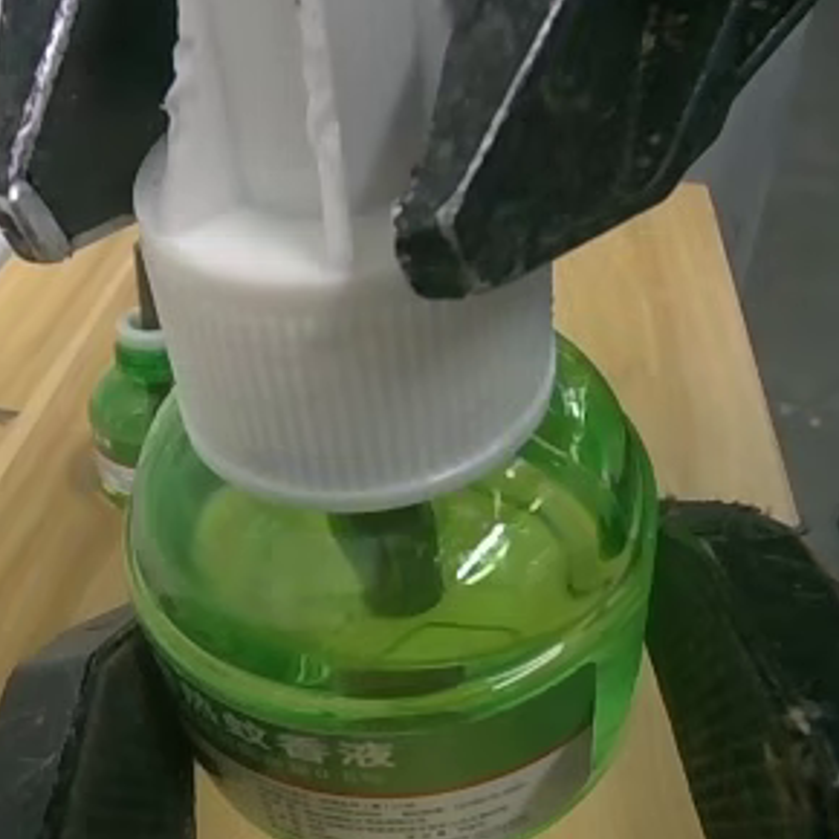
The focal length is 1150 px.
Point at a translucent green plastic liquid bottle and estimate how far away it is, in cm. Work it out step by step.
Location: (429, 713)
Endpoints: (160, 656), (649, 580)
Size in pixels = √((649 - 160)² + (656 - 580)²) = 495 px
True size ≈ 3.6 cm
Distance from the camera = focal length × true size / size in pixels = 1150 × 3.6 / 495 = 8.4 cm
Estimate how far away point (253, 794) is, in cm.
8.8
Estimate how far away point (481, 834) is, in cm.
8.7
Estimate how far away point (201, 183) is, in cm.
6.2
